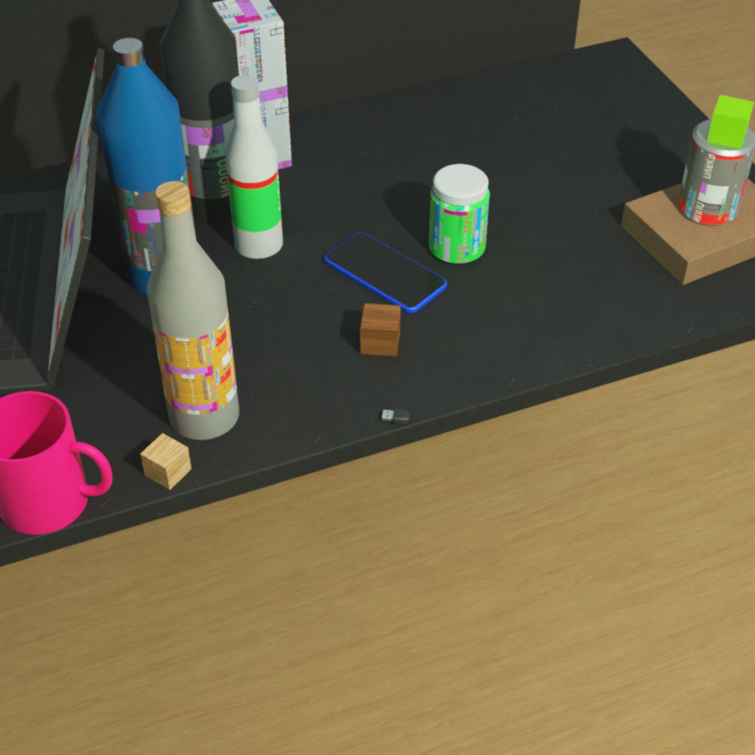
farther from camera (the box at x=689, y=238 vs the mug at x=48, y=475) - The box.
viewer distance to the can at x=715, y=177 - 4.9 ft.
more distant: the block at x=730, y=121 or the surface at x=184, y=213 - The block at x=730, y=121.
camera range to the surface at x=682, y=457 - 8.1 ft.
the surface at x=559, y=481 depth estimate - 8.0 ft.
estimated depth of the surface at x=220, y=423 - 4.4 ft.
